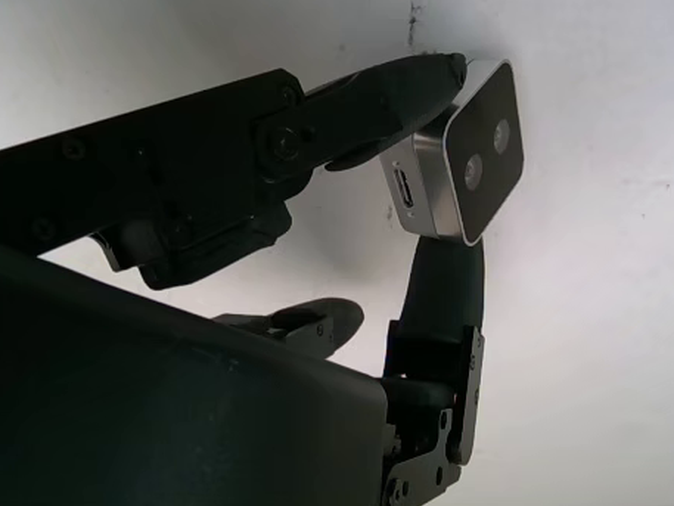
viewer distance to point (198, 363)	7cm
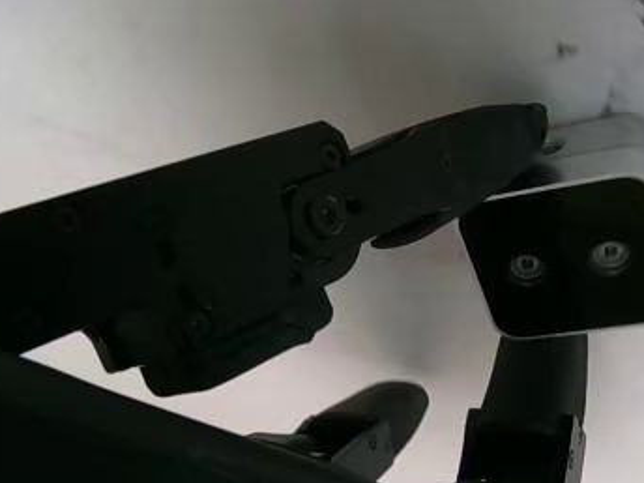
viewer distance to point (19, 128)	23cm
